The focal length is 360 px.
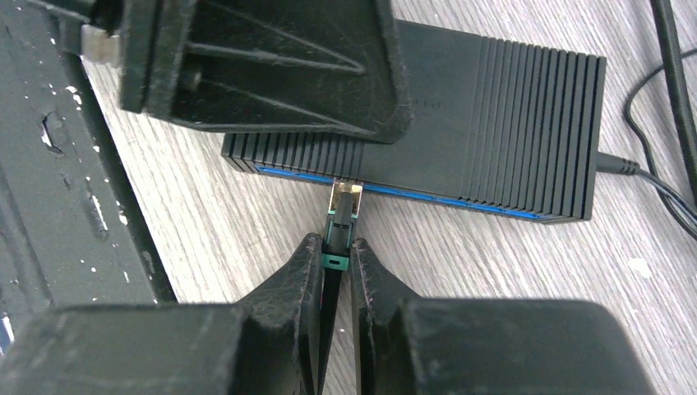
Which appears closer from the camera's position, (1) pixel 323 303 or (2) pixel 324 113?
(2) pixel 324 113

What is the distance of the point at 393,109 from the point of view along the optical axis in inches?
4.45

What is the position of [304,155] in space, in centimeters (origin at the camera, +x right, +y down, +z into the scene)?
(-1.4, -1.7, 12.9)

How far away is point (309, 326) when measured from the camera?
0.080 m

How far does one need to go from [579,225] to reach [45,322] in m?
0.183

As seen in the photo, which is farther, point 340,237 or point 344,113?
point 340,237

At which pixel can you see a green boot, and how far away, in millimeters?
[343,206], 135 millimeters

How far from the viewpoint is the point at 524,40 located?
0.541ft

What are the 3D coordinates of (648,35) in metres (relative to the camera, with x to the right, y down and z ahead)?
(0.146, -0.079, 0.168)

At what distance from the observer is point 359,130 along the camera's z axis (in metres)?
0.118

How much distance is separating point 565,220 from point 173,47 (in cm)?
14.4

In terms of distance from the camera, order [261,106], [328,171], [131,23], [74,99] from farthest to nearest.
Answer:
[74,99] > [328,171] > [261,106] > [131,23]

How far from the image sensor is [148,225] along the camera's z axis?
0.489ft

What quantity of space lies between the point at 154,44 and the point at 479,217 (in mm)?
136

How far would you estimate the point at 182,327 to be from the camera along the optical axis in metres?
0.033

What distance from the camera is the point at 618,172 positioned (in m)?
0.150

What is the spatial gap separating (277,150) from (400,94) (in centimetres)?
4.9

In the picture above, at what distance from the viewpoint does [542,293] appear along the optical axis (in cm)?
15.4
